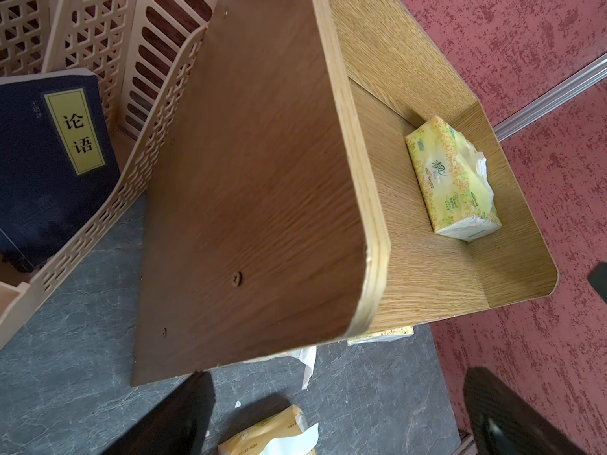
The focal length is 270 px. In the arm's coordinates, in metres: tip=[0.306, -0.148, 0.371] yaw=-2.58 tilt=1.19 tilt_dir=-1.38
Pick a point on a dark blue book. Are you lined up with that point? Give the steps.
Dark blue book: at (42, 170)
Spot straight below the gripper: (142, 405)
Offset right in the picture ≈ -0.168 m
Offset up in the picture ≈ 0.185 m
Picture right, in the arm's axes = (cos(yaw), sin(yaw)) = (cos(-2.58), sin(-2.58)) = (-0.846, -0.533)
Picture up, in the arm's axes = (-sin(yaw), cos(yaw)) = (0.533, -0.846)
Move = offset right · picture right + offset up · picture up = -0.168 · (-0.846, -0.533) + 0.185 · (0.533, -0.846) = (0.241, -0.067) m
Target = tip + move = (0.306, -0.148) + (0.241, -0.067) = (0.547, -0.215) m
Length of the move = √(0.241² + (-0.067)²) = 0.250 m
Lined up (within 0.02 m)? 0.250 ≥ 0.02, so no
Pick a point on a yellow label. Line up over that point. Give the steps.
Yellow label: at (68, 108)
Spot straight below the gripper: (142, 405)
Offset right in the picture ≈ -0.166 m
Offset up in the picture ≈ 0.226 m
Picture right, in the arm's axes = (cos(yaw), sin(yaw)) = (cos(-2.58), sin(-2.58)) = (-0.846, -0.533)
Picture up, in the arm's axes = (-sin(yaw), cos(yaw)) = (0.533, -0.846)
Move = offset right · picture right + offset up · picture up = -0.166 · (-0.846, -0.533) + 0.226 · (0.533, -0.846) = (0.261, -0.103) m
Target = tip + move = (0.306, -0.148) + (0.261, -0.103) = (0.567, -0.251) m
Length of the move = √(0.261² + (-0.103)²) = 0.281 m
Lined up before moving (within 0.02 m)? 0.281 ≥ 0.02, so no
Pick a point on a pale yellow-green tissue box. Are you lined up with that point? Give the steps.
Pale yellow-green tissue box: at (449, 162)
Spot straight below the gripper: (142, 405)
Offset right in the picture ≈ 0.154 m
Offset up in the picture ≈ 0.207 m
Picture right, in the arm's axes = (cos(yaw), sin(yaw)) = (cos(-2.58), sin(-2.58)) = (-0.846, -0.533)
Picture up, in the arm's axes = (-sin(yaw), cos(yaw)) = (0.533, -0.846)
Move = offset right · picture right + offset up · picture up = 0.154 · (-0.846, -0.533) + 0.207 · (0.533, -0.846) = (-0.020, -0.257) m
Target = tip + move = (0.306, -0.148) + (-0.020, -0.257) = (0.286, -0.405) m
Length of the move = √((-0.020)² + (-0.257)²) = 0.258 m
Lined up (within 0.02 m)? 0.258 ≥ 0.02, so no
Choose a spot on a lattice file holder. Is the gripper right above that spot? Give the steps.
Lattice file holder: at (134, 39)
Spot straight below the gripper: (142, 405)
Offset right in the picture ≈ -0.154 m
Offset up in the picture ≈ 0.337 m
Picture right, in the arm's axes = (cos(yaw), sin(yaw)) = (cos(-2.58), sin(-2.58)) = (-0.846, -0.533)
Picture up, in the arm's axes = (-sin(yaw), cos(yaw)) = (0.533, -0.846)
Move = offset right · picture right + offset up · picture up = -0.154 · (-0.846, -0.533) + 0.337 · (0.533, -0.846) = (0.310, -0.203) m
Target = tip + move = (0.306, -0.148) + (0.310, -0.203) = (0.616, -0.351) m
Length of the move = √(0.310² + (-0.203)²) = 0.371 m
Lined up (within 0.02 m)? 0.371 ≥ 0.02, so no
